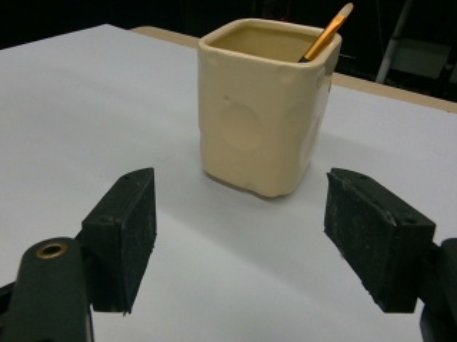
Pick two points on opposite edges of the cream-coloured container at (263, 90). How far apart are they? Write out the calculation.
Actual size ≈ 12.8 cm
Edges: (235, 184), (275, 22)
Size in the image = √((275 − 235)² + (184 − 22)²) = 167 px
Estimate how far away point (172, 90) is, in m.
0.390
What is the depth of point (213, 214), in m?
0.230
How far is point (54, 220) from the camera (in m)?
0.224
